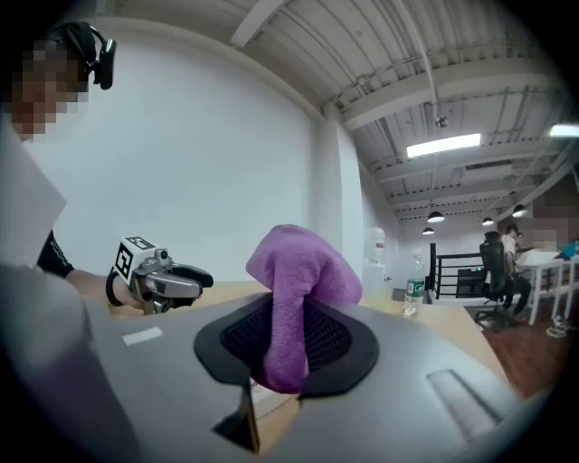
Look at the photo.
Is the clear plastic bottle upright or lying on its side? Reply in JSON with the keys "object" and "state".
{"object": "clear plastic bottle", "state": "upright"}
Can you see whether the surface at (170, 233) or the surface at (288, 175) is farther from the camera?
the surface at (288, 175)
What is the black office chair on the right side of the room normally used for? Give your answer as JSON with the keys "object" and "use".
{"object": "office chair", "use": "sitting on, usually while working at a desk"}
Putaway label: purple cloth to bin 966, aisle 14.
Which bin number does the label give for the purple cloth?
Bin 966
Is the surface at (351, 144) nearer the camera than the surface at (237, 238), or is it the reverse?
the surface at (237, 238)
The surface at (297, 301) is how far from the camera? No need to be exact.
9 cm
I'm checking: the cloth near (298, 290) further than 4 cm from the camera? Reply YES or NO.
YES
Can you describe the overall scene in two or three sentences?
A gripper in the foreground holds a soft purple cloth over a light wooden table, with a plastic bottle standing nearby. On the left, a person wearing a headset has a hand by another gripper device with a black and white marker on it. Behind them is a bright, white-walled room with a beamed ceiling, hanging lamps, and people near a white table on the right.
